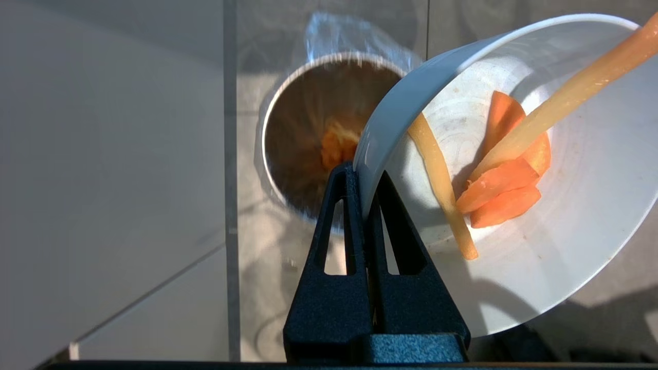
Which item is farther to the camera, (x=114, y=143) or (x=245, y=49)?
(x=245, y=49)

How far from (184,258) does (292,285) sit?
29.3 centimetres

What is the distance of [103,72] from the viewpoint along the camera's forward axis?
0.32 metres

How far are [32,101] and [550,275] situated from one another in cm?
35.6

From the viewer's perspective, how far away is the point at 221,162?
1.947ft

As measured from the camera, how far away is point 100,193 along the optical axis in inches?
12.55

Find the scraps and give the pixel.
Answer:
[500,180]

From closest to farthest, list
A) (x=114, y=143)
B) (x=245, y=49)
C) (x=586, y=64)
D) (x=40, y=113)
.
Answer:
1. (x=586, y=64)
2. (x=40, y=113)
3. (x=114, y=143)
4. (x=245, y=49)

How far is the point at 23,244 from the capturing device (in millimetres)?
246

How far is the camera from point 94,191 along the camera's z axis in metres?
0.31

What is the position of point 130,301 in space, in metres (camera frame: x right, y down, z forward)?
(-0.219, 0.121, 0.359)

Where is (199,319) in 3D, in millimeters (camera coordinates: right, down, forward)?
(-200, 195, 500)

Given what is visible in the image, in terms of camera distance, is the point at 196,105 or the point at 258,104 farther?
the point at 258,104

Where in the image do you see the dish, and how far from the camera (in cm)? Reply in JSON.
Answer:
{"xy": [548, 254], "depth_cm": 14.0}

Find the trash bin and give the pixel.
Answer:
(308, 133)

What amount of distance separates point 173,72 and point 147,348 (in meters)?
0.35

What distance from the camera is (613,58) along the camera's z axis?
91 mm

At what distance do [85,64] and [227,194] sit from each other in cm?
40.6

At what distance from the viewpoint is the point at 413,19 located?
0.62 metres

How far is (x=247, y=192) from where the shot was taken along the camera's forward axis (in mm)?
693
